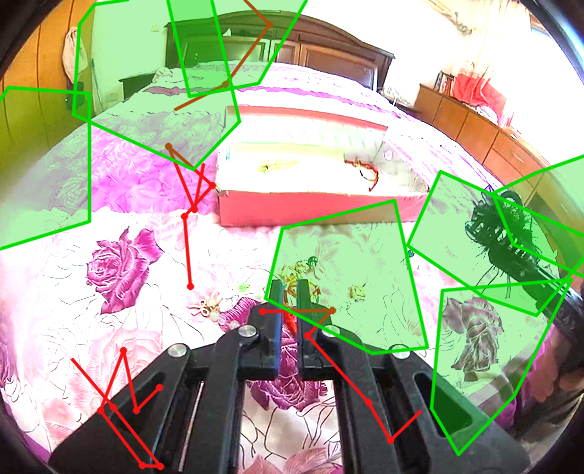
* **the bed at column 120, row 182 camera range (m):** 0.234
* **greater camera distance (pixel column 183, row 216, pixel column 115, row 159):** pixel column 115, row 159
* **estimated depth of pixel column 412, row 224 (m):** 0.282
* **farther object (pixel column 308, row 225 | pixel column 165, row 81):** pixel column 165, row 81
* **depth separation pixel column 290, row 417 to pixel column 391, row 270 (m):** 0.111
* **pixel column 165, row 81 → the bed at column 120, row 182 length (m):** 1.054
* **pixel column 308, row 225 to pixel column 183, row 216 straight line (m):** 0.135
